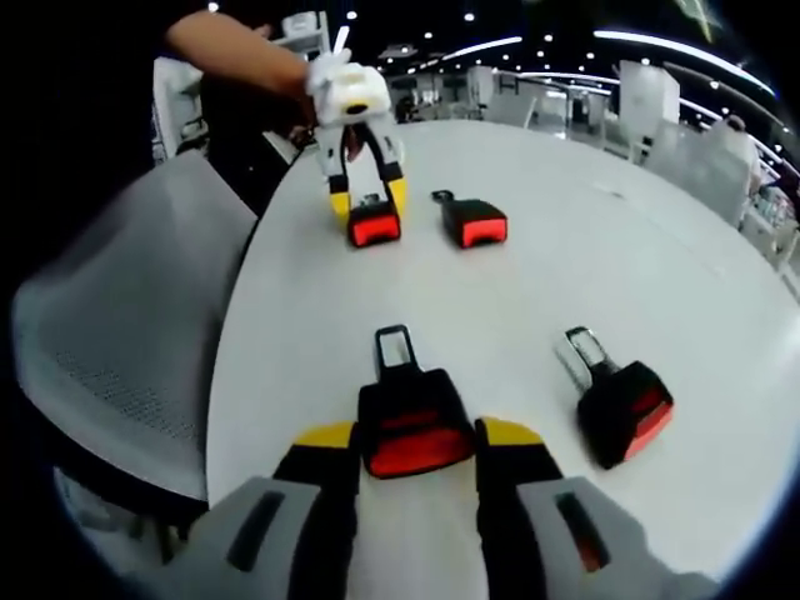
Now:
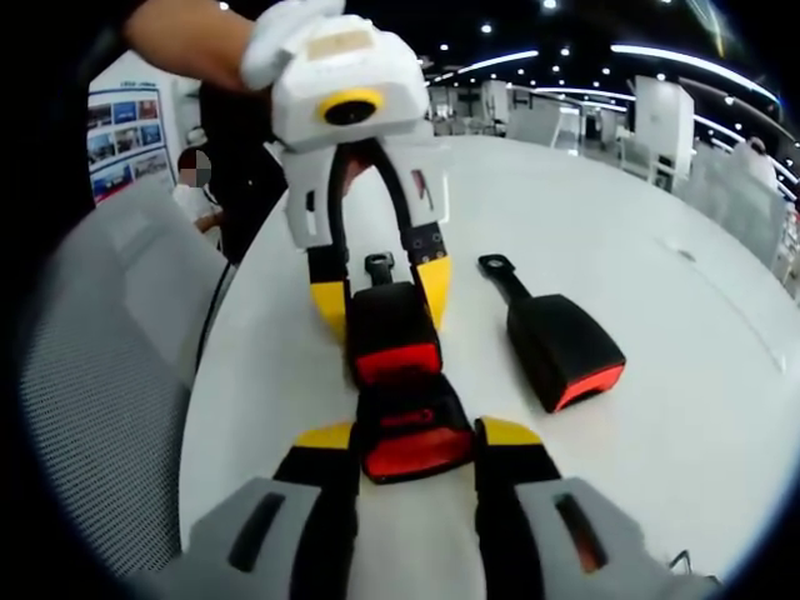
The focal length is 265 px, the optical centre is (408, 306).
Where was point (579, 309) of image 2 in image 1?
[483, 202]
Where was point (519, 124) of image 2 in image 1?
[498, 107]
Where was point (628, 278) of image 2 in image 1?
[545, 201]
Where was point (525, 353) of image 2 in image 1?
[449, 223]
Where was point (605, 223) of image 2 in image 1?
[543, 175]
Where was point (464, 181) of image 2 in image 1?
[434, 154]
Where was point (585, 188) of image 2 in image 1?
[539, 155]
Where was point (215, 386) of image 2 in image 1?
[258, 268]
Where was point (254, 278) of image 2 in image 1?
[278, 218]
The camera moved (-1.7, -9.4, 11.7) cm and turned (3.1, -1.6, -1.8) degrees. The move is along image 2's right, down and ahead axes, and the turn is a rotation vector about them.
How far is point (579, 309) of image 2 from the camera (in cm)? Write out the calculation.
Match in image 1: (483, 202)
Lens distortion: too large to triangulate
Depth by eye ≈ 14.0 cm
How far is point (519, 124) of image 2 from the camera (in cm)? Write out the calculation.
Match in image 1: (498, 107)
Lens distortion: too large to triangulate
Depth by eye ≈ 123.6 cm
